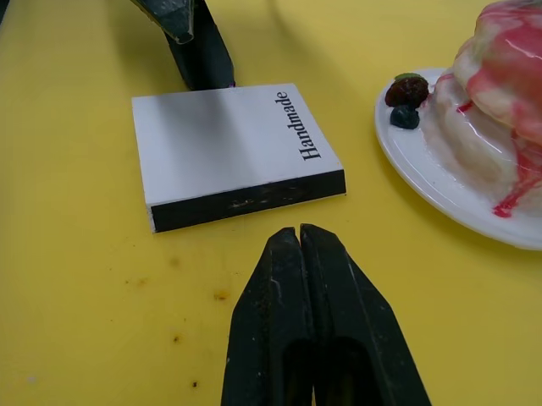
**Is the spot at pixel 538,247 further back in the scene than the spot at pixel 105,370?**
Yes.

**How far is the spot at pixel 33,24 from me, looking through this camera? Report lengths in centimetres. Tell me briefly.**
19.4 cm or so.

**Could you estimate how far the spot at pixel 78,314 is from the camera? Report lengths in centimetres. Tell me briefly.**
About 10.8 cm.

